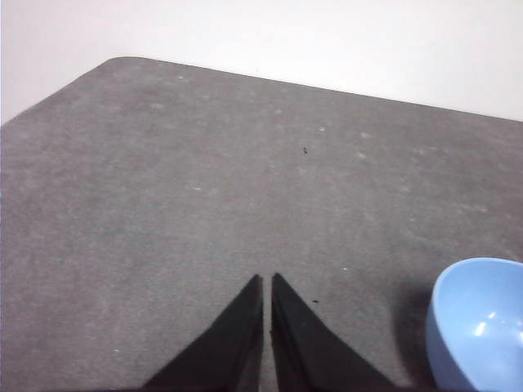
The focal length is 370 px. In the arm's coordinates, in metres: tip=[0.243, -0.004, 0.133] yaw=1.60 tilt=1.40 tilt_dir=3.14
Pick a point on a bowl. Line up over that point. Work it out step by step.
Bowl: pixel (483, 327)
Spot straight below the gripper: below the image
Offset right in the image ≈ 0.168 m
Offset up in the image ≈ 0.088 m
Image right, in the arm's axes = (cos(yaw), sin(yaw)) = (cos(1.60), sin(1.60)) = (-0.029, 1.000)
Image up, in the arm's axes = (-sin(yaw), cos(yaw)) = (-1.000, -0.029)
Move = offset right · image right + offset up · image up = 0.168 · (-0.029, 1.000) + 0.088 · (-1.000, -0.029) = (-0.093, 0.165) m
New position = tip + move = (0.243, -0.004) + (-0.093, 0.165) = (0.150, 0.161) m
Length of the move = √((-0.093)² + 0.165²) = 0.189 m
Lined up to begin with (within 0.02 m)? 0.189 ≥ 0.02, so no
